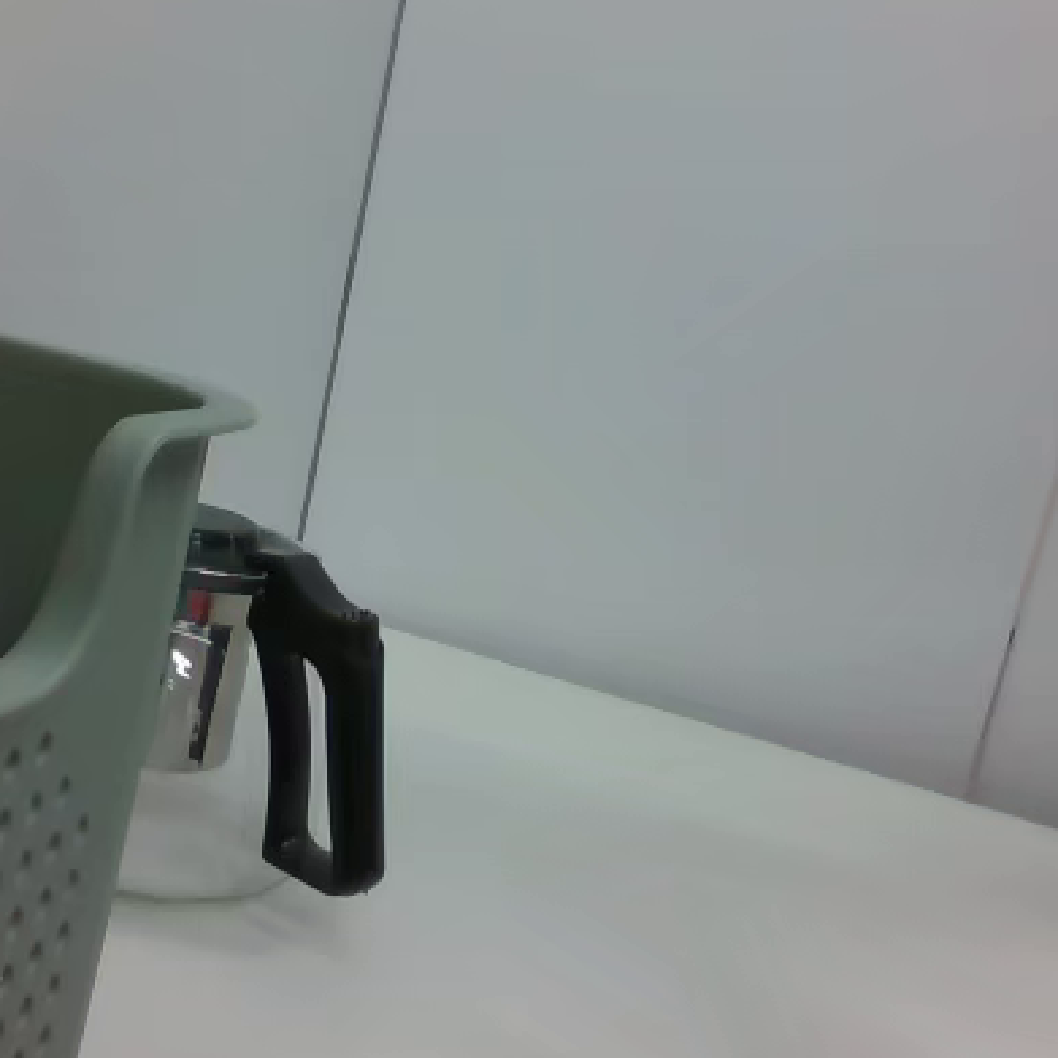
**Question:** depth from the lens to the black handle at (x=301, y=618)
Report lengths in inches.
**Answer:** Maybe 20.3 inches.

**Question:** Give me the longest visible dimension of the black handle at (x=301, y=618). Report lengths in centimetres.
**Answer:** It comes to about 10.8 centimetres.

